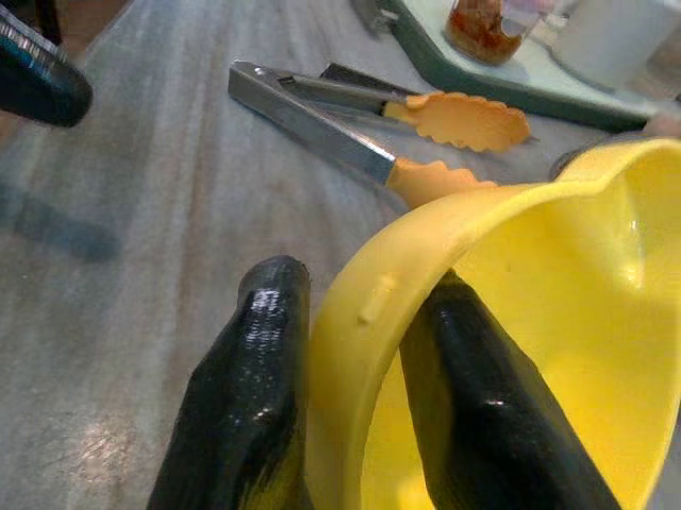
Estimate the distance from the camera to the spot at <507, 66>.
(a) 0.35 metres (b) 0.73 metres
a

Camera-to-spot at <65, 376> range?
(a) 0.25 metres (b) 0.12 metres
b

How far is the spot at <289, 281> from where the picture was taken?
(a) 0.04 metres (b) 0.01 metres (c) 0.08 metres (d) 0.02 metres
c

What depth would a depth sensor at the camera report for the spot at <63, 321>?
(a) 0.53 metres (b) 0.26 metres (c) 0.06 metres (d) 0.13 metres
d

Given the spot at <328, 453> and the spot at <48, 321>, return the one closer to the camera.
(a) the spot at <328, 453> (b) the spot at <48, 321>
a

Between the spot at <48, 321> and the spot at <88, 243>, what's the distance?
(a) 0.02 metres (b) 0.05 metres (c) 0.09 metres (d) 0.03 metres
d

Determine the distance from the spot at <289, 281> to the spot at <507, 66>.
(a) 0.23 metres (b) 0.35 metres
b

I'd like the distance from the camera to the spot at <88, 243>.
(a) 0.68 metres (b) 0.32 metres (c) 0.15 metres
c

